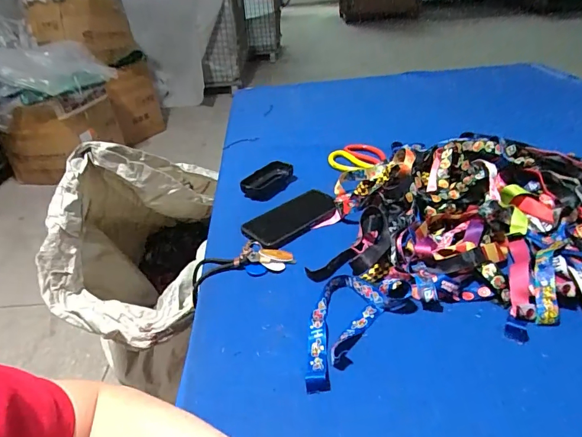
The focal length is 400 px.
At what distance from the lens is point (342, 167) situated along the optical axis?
2.618ft

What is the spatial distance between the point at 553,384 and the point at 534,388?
0.79 inches

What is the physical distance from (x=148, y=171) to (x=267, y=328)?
606 millimetres

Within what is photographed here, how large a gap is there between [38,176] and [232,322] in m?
2.357

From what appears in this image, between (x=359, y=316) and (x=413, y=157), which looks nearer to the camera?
(x=359, y=316)

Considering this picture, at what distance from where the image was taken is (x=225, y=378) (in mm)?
419

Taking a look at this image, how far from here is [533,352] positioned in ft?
1.402

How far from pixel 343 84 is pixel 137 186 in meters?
0.795

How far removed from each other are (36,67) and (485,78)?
2.045m

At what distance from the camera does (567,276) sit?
46.2cm

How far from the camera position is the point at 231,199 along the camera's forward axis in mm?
925

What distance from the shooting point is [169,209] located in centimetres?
107.3

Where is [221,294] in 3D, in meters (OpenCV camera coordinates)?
(-0.091, 0.099, 0.529)

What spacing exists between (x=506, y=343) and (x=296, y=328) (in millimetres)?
229

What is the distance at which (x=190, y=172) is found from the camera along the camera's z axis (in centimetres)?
102.0

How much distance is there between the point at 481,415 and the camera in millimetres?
376

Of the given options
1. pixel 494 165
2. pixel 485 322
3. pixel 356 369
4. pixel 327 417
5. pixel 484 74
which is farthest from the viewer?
pixel 484 74

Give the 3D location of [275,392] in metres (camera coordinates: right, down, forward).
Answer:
(-0.016, 0.172, 0.401)

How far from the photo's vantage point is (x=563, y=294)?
0.459 m

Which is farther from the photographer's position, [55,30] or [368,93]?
[55,30]

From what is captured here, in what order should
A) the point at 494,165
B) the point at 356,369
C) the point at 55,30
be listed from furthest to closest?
the point at 55,30
the point at 494,165
the point at 356,369

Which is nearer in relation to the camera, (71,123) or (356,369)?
(356,369)

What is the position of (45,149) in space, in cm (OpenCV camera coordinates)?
(-140.6, -39.5, 231.6)
